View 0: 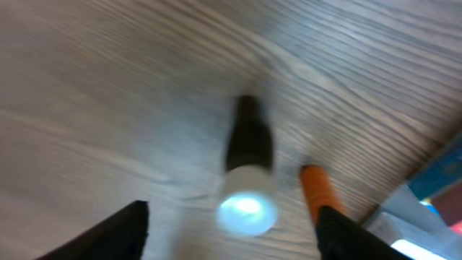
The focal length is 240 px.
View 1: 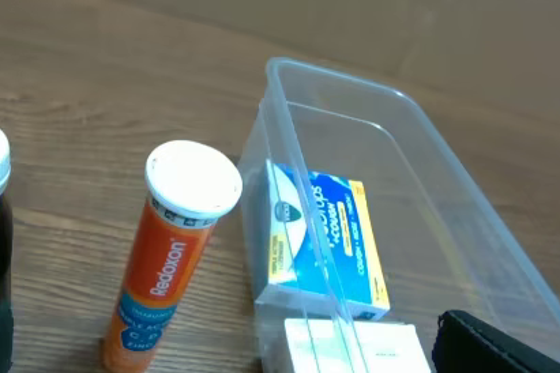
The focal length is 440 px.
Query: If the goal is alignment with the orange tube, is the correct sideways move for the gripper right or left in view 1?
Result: Left.
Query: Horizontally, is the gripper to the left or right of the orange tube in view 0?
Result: Left.
